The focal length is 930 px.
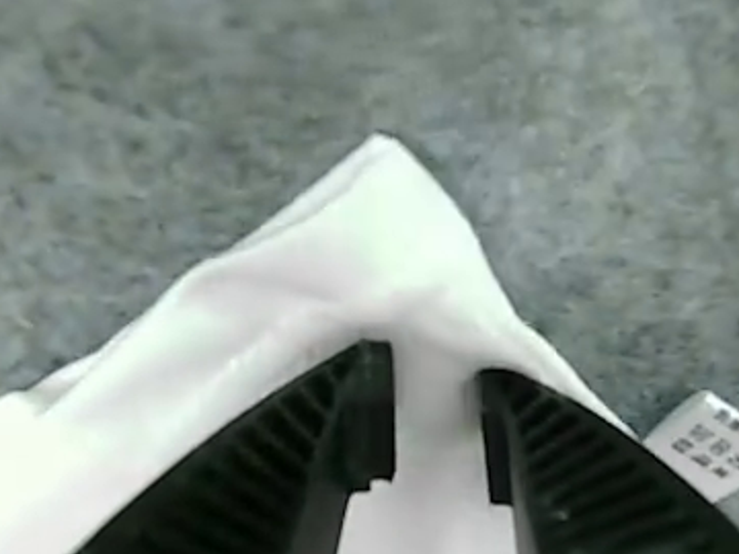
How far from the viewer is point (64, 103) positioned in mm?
94

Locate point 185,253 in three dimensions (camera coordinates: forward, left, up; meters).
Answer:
(0.103, 0.020, 0.003)

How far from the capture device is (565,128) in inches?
3.52

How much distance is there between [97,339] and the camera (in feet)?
0.36

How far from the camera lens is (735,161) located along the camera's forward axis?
0.293 ft

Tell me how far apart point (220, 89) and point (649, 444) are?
64 mm

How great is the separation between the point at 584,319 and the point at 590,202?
15 millimetres

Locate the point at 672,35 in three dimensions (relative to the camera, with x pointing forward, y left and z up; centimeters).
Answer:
(8.3, -2.8, 2.2)

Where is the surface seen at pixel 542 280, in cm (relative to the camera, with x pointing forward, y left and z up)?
(10.0, -1.9, 0.0)

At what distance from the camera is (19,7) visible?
0.09 m

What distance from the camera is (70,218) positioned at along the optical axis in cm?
10.2

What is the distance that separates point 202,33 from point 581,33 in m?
0.04

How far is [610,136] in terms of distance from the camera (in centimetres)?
8.9

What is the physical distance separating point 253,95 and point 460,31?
0.070ft

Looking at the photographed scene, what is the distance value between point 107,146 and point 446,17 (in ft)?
0.12

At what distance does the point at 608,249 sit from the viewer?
0.10 meters

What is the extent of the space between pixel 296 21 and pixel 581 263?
0.04 meters

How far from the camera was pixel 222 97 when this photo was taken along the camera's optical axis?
0.09 meters
